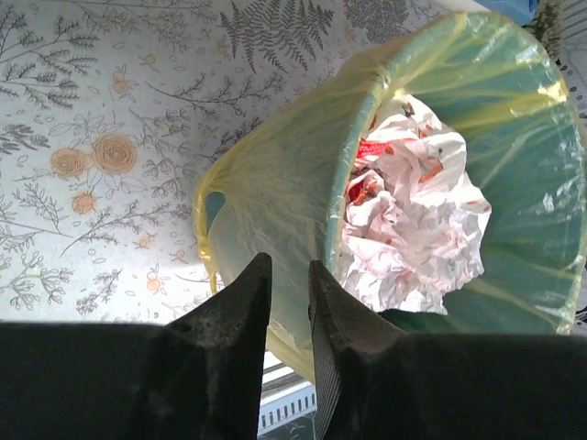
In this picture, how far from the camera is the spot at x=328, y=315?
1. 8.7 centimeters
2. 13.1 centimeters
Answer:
1
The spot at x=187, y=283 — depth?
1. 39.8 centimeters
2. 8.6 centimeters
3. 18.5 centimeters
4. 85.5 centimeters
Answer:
1
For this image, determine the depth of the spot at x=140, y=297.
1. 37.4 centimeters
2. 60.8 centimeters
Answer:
1
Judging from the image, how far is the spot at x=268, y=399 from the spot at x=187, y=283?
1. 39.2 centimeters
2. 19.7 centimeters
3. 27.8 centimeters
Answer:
2
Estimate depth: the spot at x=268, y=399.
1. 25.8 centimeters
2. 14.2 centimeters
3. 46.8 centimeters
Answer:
3
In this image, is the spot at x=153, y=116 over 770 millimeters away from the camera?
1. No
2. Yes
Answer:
1
